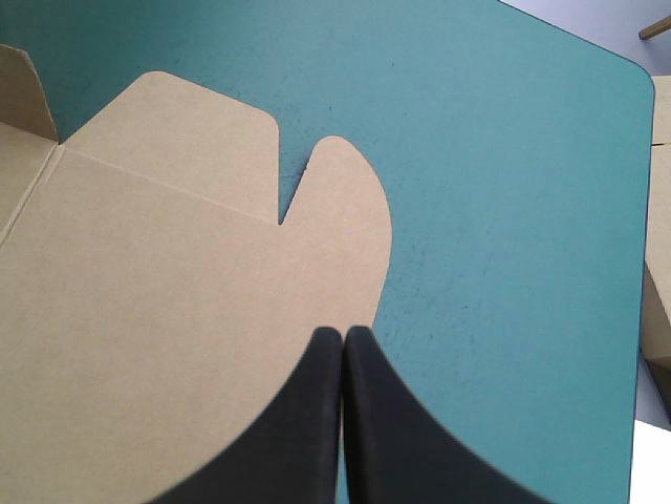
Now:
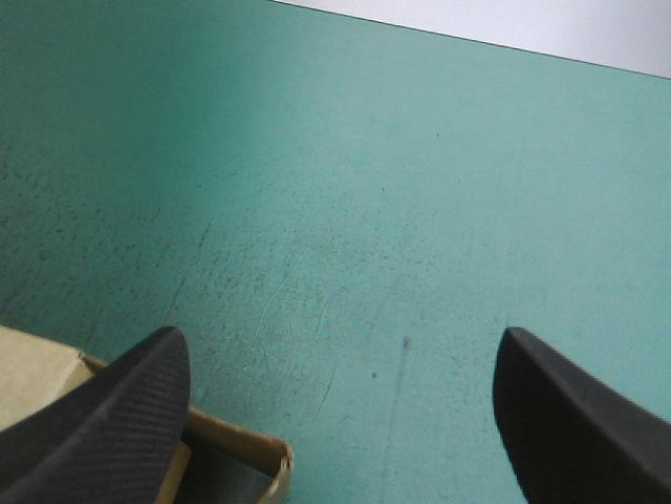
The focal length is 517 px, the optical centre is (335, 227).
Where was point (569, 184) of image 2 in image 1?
[505, 136]
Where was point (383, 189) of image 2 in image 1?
[331, 108]
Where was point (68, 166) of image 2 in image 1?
out of view
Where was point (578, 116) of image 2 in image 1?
[525, 73]
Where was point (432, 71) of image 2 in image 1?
out of view
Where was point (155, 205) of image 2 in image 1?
[88, 79]
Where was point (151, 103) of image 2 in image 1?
out of view
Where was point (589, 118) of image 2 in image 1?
[535, 77]
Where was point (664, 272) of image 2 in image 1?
[571, 230]
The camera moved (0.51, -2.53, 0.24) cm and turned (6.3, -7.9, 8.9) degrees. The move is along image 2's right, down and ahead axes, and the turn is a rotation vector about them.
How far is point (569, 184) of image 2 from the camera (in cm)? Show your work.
In image 1: (505, 136)
Lens distortion: small
Without the rotation = (505, 136) rotated by (-6.3, 7.9, -8.9) degrees = (572, 159)
Parallax in y = 159 - 184 = -25 px
Pixels from centre = 159 - 227 = -68 px
Depth = (focal length · move down - pixels from centre · move ahead) / parallax = (517 · (-2.53) - (-68) · 0.24) / (-25) = (-1308.01 - (-16.32)) / (-25) = -1291.69 / (-25) = 51.7 cm
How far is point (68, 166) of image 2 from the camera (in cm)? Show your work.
In image 1: out of view, so can't triangulate
Depth by eye ≈ 47.6 cm
